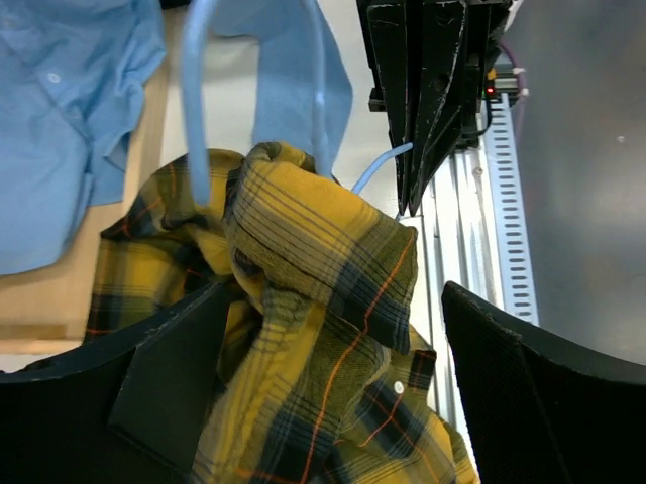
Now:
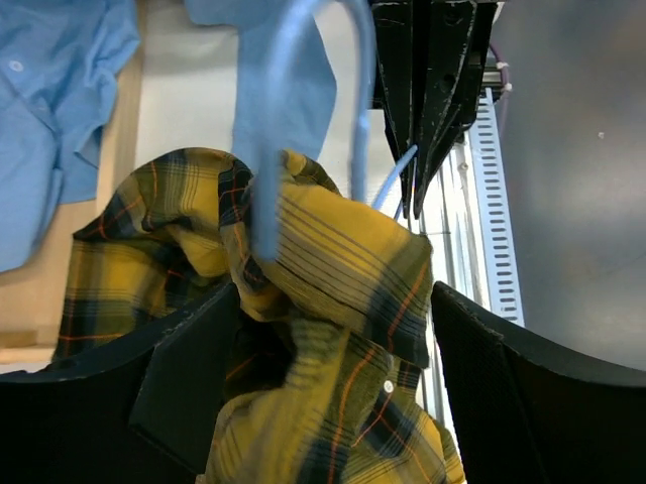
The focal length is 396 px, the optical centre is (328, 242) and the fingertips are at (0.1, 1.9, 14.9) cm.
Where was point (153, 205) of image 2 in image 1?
[171, 204]
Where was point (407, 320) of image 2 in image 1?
[387, 305]
